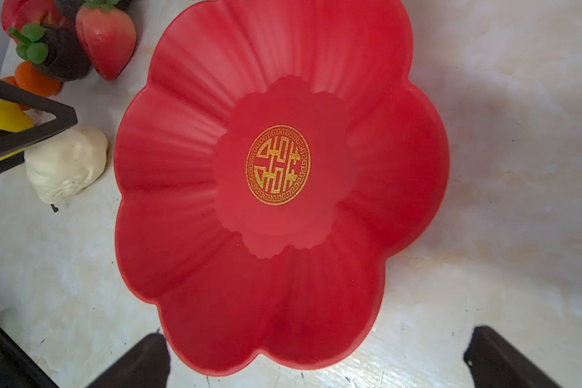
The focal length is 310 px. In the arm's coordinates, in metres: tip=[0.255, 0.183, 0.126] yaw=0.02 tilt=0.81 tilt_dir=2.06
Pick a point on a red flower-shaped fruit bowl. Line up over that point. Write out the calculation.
Red flower-shaped fruit bowl: pixel (282, 149)
Going straight down, the gripper lands at: (378, 314)
Error right in the picture ≈ -0.086 m
Error up in the picture ≈ 0.101 m
Picture right, in the arm's axes = (cos(yaw), sin(yaw)) = (cos(0.02), sin(0.02)) = (1.000, 0.020)
Picture up, in the arm's axes = (-sin(yaw), cos(yaw)) = (-0.020, 1.000)
Move = error right · picture right + error up · picture up = -0.086 · (1.000, 0.020) + 0.101 · (-0.020, 1.000) = (-0.088, 0.099) m
New position = tip + move = (0.255, 0.183) + (-0.088, 0.099) = (0.167, 0.282) m
Distance to move = √((-0.088)² + 0.099²) = 0.132 m
Lined up already (within 0.02 m)? 0.132 ≥ 0.02, so no
